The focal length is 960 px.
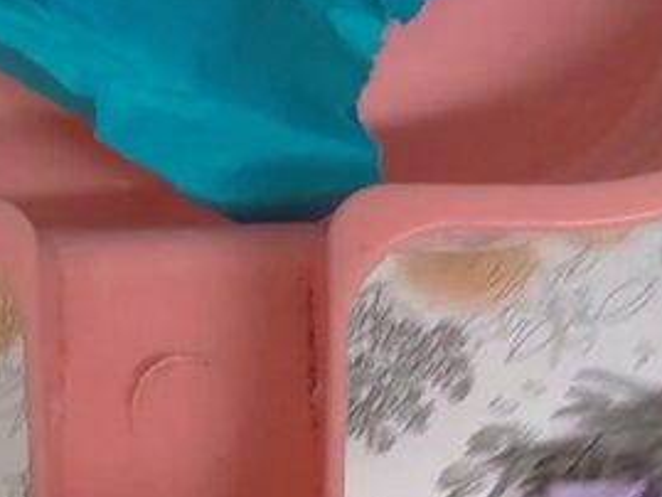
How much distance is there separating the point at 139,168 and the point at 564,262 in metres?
0.204

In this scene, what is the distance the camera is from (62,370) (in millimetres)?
74

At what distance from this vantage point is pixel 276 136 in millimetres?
104

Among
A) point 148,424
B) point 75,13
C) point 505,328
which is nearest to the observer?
point 148,424

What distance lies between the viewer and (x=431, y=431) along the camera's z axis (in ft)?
0.886

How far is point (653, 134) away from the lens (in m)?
0.112

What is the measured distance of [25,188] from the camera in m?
0.111

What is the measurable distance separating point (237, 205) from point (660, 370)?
214 millimetres

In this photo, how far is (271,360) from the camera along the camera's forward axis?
0.077m

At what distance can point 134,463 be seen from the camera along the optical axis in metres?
0.074

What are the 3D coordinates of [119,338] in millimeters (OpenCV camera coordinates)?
(-17, 7, 75)

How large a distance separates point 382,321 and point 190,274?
20.5cm

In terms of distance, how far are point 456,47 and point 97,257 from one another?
0.196ft

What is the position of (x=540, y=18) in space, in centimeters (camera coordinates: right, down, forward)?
(2.4, -2.6, 12.1)

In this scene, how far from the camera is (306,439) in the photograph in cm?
7.7

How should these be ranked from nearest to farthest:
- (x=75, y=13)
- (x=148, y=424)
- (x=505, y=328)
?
1. (x=148, y=424)
2. (x=75, y=13)
3. (x=505, y=328)

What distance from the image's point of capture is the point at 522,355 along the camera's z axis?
0.282 m

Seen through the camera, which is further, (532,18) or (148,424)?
(532,18)

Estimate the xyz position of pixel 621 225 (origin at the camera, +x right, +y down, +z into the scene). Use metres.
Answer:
(0.023, -0.002, 0.081)

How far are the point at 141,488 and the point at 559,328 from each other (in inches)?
8.93

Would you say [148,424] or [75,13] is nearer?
[148,424]

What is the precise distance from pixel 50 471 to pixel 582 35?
0.081m
